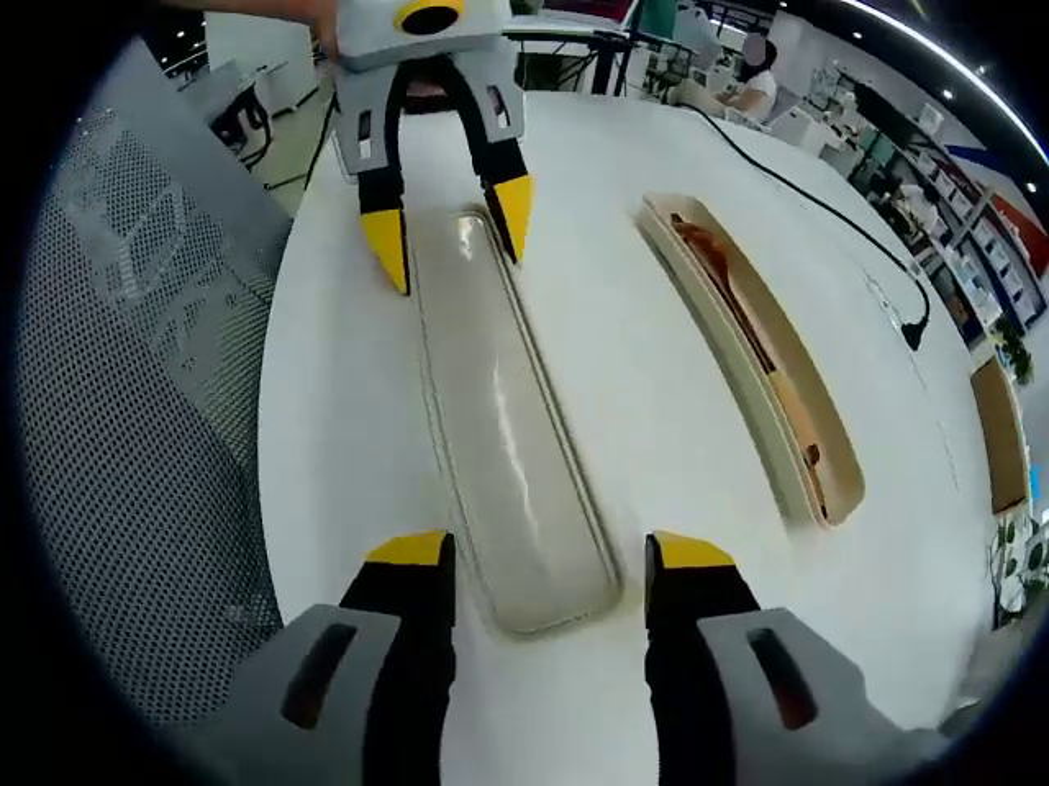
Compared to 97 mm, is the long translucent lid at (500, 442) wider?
No

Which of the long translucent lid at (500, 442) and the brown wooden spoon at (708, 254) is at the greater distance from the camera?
The brown wooden spoon

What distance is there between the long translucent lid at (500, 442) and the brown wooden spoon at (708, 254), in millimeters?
About 177 mm

